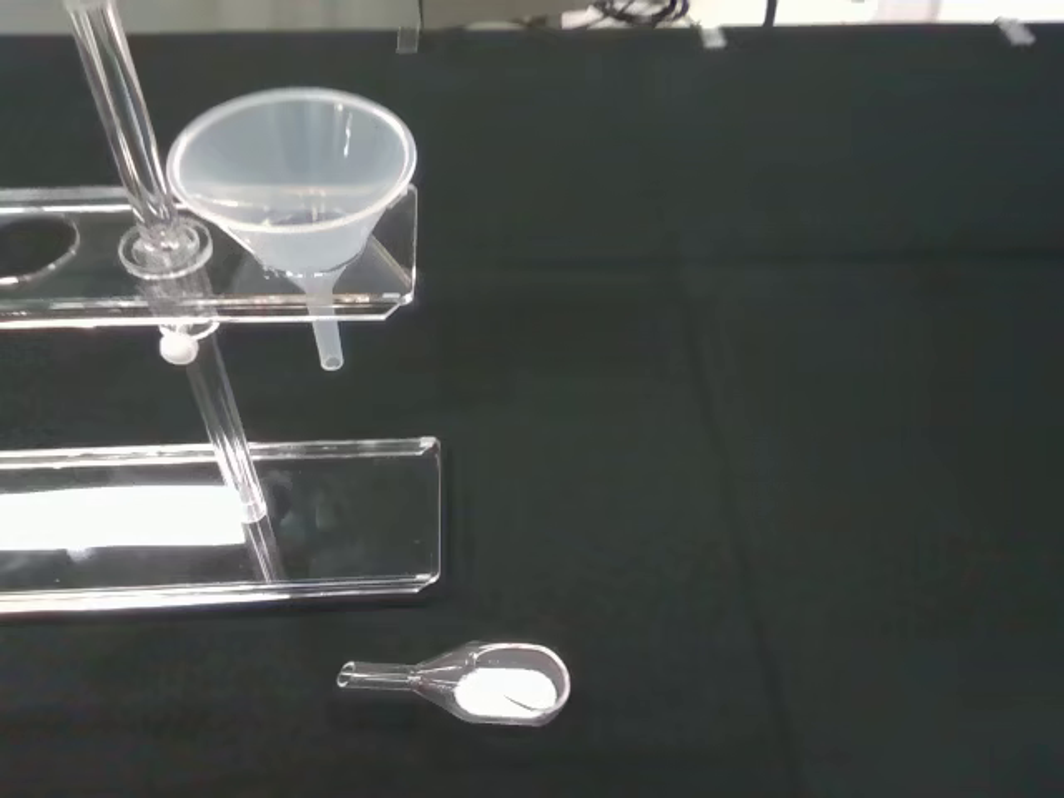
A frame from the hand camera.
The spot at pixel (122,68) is 259 millimetres above the table.
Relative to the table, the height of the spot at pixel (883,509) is 0 millimetres.
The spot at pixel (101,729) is 0 millimetres above the table.
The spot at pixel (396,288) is 186 millimetres above the table.
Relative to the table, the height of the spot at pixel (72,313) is 177 millimetres.
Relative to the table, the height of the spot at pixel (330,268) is 188 millimetres.
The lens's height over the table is 442 millimetres.
